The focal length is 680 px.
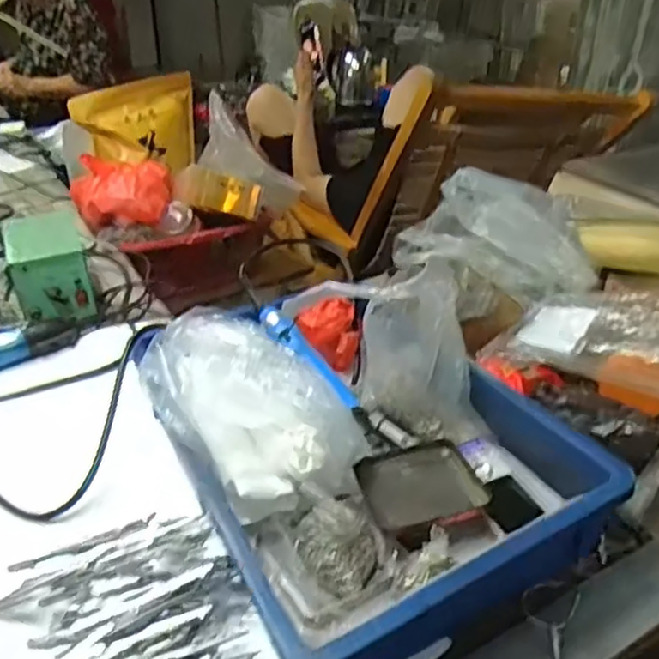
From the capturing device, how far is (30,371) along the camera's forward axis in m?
0.828

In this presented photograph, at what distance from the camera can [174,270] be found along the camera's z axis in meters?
1.280

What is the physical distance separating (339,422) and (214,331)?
0.140m

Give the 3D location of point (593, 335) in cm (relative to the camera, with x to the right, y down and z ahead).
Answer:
(29.2, 0.7, 75.2)

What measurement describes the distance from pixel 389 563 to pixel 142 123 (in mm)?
1017

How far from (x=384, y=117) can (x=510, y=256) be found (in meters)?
1.497

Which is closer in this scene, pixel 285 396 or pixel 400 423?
pixel 285 396

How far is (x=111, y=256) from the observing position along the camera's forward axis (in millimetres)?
1046

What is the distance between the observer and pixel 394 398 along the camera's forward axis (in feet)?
2.224

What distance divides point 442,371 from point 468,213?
15.70 inches

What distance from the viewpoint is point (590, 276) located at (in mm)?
853

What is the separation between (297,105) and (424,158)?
540mm

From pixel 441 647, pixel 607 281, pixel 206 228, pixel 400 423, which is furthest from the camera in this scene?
pixel 206 228

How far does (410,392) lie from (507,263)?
354mm

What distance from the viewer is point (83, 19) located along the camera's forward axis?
234.5 cm

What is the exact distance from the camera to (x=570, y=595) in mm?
525

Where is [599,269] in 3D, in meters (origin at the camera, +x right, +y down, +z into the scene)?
(0.346, -0.076, 0.872)

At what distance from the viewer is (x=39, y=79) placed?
97.61 inches

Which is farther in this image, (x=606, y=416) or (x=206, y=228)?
(x=206, y=228)

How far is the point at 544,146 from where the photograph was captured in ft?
4.862

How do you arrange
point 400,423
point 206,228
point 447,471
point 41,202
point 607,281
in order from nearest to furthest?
point 447,471 → point 400,423 → point 607,281 → point 206,228 → point 41,202

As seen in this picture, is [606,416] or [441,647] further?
[606,416]

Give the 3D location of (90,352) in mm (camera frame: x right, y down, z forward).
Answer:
(-301, 29, 856)
